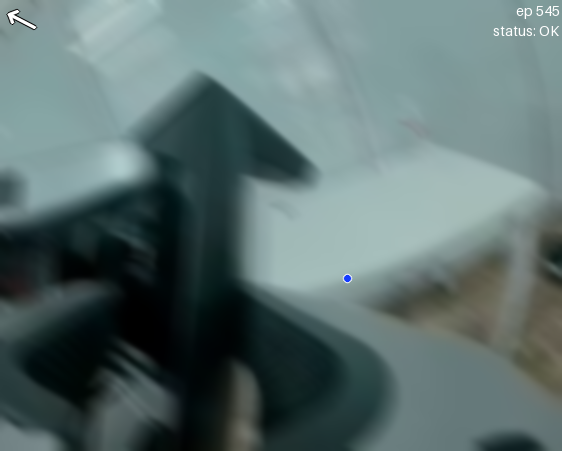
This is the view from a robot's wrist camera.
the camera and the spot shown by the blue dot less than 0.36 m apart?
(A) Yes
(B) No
B
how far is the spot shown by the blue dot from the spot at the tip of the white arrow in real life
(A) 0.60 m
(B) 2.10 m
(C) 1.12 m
B
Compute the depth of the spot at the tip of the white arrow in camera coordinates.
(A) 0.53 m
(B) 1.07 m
A
